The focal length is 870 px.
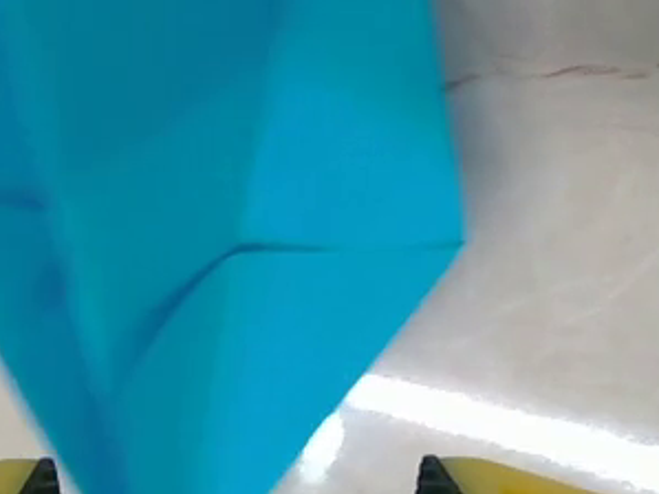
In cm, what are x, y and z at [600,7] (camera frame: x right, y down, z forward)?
(4.6, -4.1, 15.2)

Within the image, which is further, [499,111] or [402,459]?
[402,459]

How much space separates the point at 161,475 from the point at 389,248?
6.8 cm

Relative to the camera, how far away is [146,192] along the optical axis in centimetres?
16.9

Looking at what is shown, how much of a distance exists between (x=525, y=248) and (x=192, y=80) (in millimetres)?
70

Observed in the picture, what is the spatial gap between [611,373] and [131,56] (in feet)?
0.35

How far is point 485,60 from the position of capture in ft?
0.52

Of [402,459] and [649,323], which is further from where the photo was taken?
[402,459]

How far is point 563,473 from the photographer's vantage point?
0.18m

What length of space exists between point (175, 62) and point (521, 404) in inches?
3.68

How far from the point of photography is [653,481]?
171 millimetres

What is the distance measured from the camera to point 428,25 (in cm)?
16.0

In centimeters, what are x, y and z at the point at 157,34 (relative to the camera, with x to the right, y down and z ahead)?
(-3.2, -4.0, 15.8)

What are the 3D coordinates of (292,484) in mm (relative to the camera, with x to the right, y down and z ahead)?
(-9, 52, 195)

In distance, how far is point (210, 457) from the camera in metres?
0.19

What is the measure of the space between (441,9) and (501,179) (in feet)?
0.11

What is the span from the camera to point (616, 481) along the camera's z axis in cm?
17.3

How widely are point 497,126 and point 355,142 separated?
0.086ft

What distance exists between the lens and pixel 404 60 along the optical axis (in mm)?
162

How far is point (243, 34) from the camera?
0.16m
